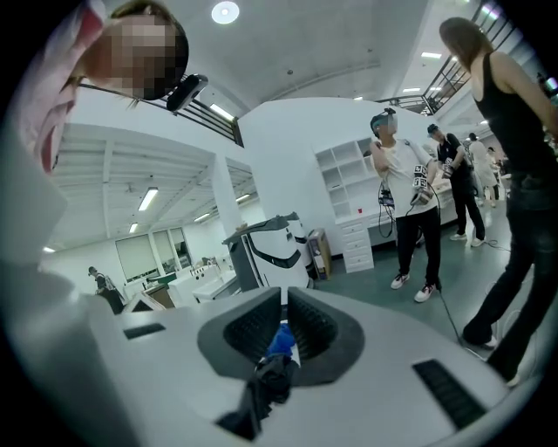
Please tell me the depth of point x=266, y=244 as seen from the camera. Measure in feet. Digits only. 3.9
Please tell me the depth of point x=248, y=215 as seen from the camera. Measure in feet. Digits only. 18.2
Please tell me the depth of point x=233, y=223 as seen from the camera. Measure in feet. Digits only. 6.1
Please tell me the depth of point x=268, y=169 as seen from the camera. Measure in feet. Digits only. 8.5
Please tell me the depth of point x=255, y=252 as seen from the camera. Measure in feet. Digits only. 4.0
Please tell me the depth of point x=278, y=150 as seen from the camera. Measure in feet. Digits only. 8.1
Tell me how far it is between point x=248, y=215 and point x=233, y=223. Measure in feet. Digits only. 12.3
